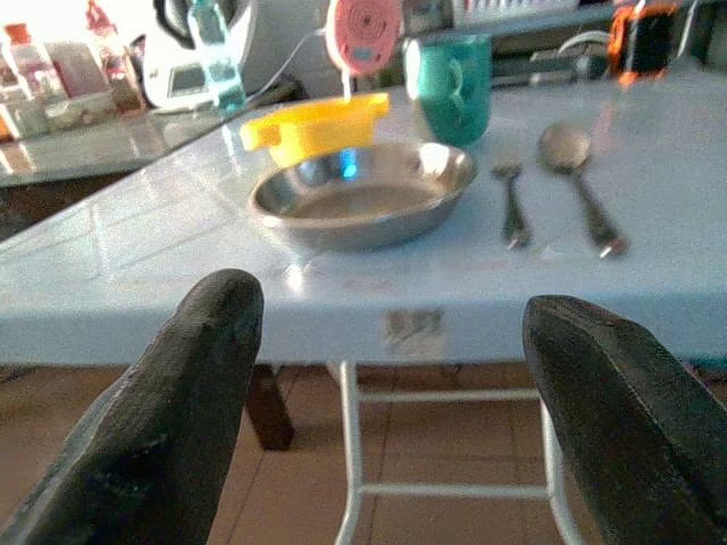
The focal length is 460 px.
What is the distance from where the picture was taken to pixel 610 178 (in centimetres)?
34.5

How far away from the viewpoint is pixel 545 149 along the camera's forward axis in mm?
378

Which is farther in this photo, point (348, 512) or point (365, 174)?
point (348, 512)

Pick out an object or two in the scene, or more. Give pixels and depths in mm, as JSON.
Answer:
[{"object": "plate", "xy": [365, 204], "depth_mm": 358}]

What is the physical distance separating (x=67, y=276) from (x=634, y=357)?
1.241 ft

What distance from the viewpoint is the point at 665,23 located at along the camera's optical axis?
24.22 inches

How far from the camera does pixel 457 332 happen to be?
0.824 ft

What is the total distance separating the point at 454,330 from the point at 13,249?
0.41 m

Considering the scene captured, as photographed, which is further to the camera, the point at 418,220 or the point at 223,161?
the point at 223,161

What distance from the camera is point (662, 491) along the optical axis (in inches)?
2.38

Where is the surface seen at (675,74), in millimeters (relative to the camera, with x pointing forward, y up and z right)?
(654, 278, 439)

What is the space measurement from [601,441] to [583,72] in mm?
731

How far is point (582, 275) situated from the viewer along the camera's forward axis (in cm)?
24.3

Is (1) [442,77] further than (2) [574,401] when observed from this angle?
Yes

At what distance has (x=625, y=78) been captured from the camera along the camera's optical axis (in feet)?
2.16

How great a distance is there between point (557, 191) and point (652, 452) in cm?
30.5

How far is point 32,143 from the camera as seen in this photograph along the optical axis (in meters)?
1.07

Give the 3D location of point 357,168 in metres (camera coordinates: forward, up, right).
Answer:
(0.393, 0.086, -0.008)
